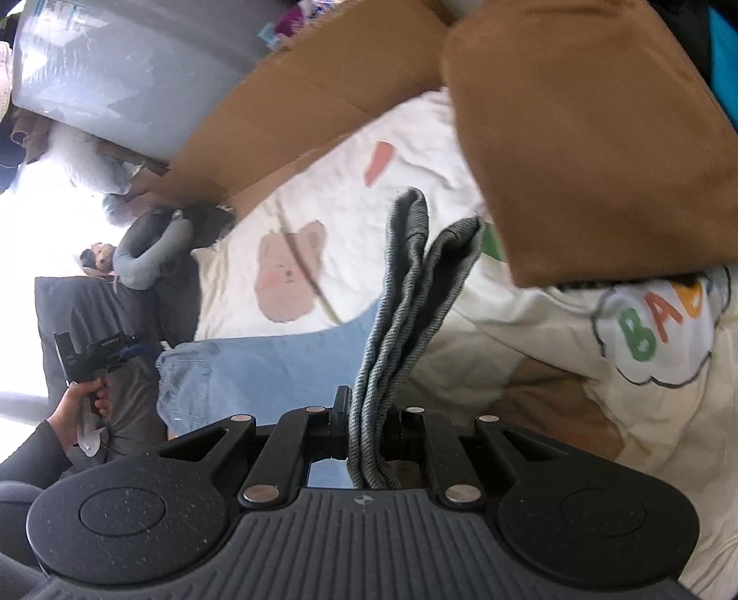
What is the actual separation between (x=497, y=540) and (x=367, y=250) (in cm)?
45.2

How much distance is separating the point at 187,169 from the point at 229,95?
316mm

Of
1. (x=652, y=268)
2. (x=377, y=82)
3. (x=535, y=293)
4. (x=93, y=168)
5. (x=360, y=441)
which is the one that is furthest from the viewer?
(x=93, y=168)

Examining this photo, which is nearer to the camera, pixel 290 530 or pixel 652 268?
pixel 290 530

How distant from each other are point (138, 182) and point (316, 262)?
639mm

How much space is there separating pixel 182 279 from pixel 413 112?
651 millimetres

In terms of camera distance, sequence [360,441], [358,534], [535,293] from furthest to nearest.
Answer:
[535,293], [360,441], [358,534]

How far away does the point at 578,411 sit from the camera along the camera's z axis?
264mm

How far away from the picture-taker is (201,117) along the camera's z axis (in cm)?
58.3

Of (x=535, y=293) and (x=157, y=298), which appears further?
(x=157, y=298)

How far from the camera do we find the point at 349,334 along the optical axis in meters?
0.459

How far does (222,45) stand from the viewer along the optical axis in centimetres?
44.0

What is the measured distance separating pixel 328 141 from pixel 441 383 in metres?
0.514

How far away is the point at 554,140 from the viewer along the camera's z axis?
228mm

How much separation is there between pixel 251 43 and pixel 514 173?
575 mm

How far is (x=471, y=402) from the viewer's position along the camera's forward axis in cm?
33.1

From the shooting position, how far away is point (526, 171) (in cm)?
25.2

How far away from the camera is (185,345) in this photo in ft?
2.364

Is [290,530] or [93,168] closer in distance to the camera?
[290,530]

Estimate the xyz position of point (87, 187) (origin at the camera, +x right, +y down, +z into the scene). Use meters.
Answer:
(-0.762, -0.345, 0.639)

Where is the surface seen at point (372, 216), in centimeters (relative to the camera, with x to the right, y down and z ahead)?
(0.5, -14.3, 48.4)

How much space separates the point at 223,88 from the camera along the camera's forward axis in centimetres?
51.6

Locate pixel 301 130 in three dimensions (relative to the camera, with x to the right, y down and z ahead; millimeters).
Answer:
(-132, -360, 590)
